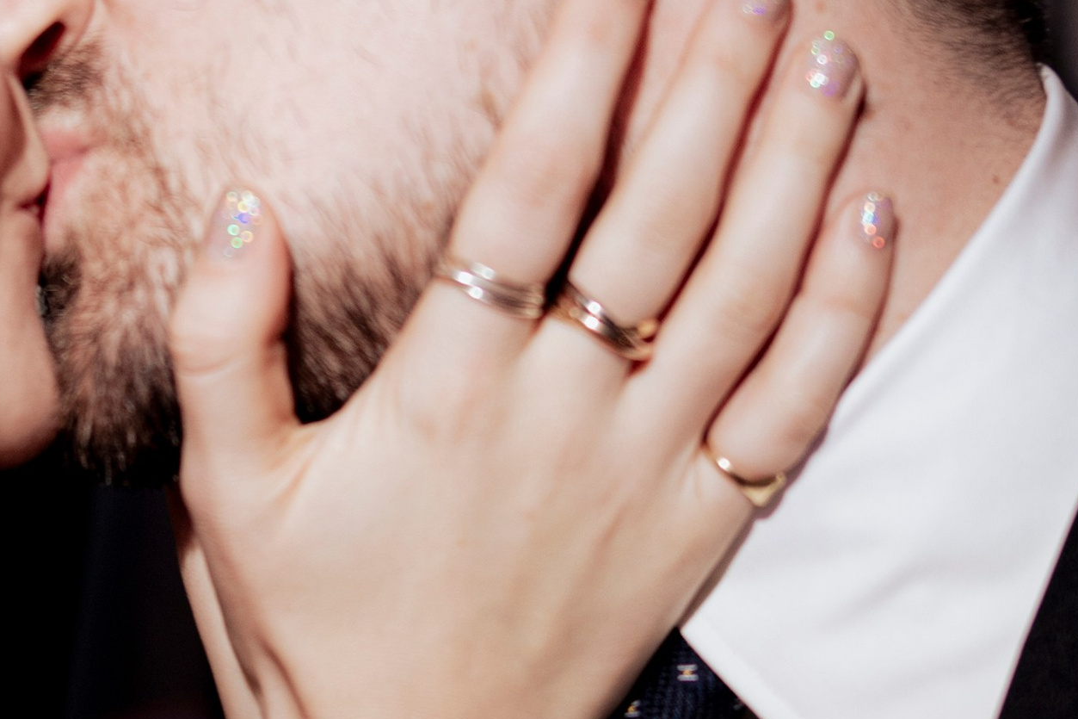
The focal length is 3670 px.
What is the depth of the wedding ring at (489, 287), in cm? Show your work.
Edge pixels: (433, 270), (545, 305)
True size ≈ 2.1 cm
Apparent size = √((545 − 433)² + (305 − 270)²) = 117 px
Distance from the camera = focal length × true size ÷ apparent size = 3670 × 2.1 ÷ 117 = 65.9 cm
